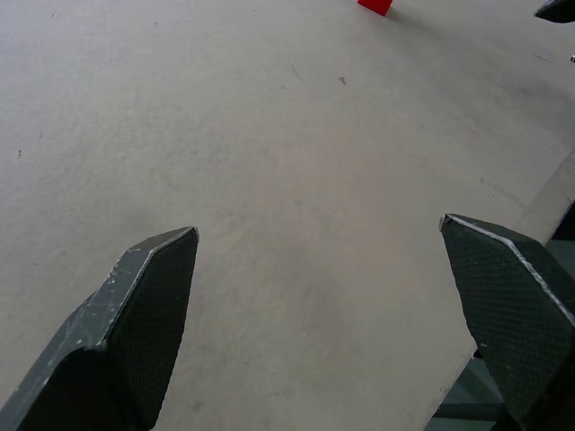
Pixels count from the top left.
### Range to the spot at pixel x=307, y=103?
236 millimetres

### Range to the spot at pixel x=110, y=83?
200 millimetres

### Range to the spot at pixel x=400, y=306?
164 millimetres

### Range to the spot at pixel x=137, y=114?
191 millimetres

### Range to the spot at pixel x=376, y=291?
165 millimetres

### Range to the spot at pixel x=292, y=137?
213 millimetres

